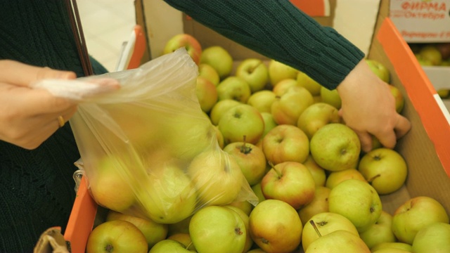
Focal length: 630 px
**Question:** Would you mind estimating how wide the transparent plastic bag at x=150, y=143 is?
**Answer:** 253 millimetres

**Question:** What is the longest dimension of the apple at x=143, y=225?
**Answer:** 78 millimetres

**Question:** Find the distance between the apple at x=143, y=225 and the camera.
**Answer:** 773 millimetres

